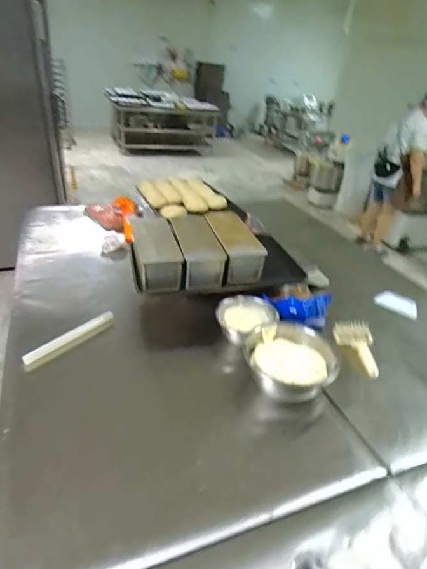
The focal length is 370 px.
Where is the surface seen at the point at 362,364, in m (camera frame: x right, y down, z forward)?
(0.456, 0.244, 1.122)

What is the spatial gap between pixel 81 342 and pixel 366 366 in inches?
34.60

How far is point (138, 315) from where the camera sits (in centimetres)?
121.9

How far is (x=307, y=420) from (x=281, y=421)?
71 mm

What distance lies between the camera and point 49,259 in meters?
1.533

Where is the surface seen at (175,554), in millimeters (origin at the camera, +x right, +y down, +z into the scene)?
(-69, 486, 657)

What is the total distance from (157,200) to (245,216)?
546 mm

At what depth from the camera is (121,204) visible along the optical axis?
75.24 inches

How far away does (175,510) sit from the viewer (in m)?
0.720

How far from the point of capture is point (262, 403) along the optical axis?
1.006 meters

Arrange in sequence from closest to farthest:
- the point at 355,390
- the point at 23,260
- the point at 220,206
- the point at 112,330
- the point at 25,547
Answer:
the point at 25,547 → the point at 355,390 → the point at 112,330 → the point at 23,260 → the point at 220,206

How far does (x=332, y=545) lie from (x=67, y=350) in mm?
827

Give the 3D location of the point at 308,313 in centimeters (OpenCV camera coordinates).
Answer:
(32.0, 9.8, 123.6)

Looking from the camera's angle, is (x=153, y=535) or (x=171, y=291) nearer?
(x=153, y=535)

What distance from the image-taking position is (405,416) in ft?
3.177

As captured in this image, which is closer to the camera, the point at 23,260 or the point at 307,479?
the point at 307,479

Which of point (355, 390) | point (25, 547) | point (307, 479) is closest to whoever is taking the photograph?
point (25, 547)

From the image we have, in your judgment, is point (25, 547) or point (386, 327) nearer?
point (25, 547)

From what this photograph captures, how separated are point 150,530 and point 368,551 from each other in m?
0.420

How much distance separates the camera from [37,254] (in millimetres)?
1537

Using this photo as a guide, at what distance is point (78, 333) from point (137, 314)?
197 millimetres

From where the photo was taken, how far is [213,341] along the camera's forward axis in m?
1.279

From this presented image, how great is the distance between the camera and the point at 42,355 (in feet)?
3.389
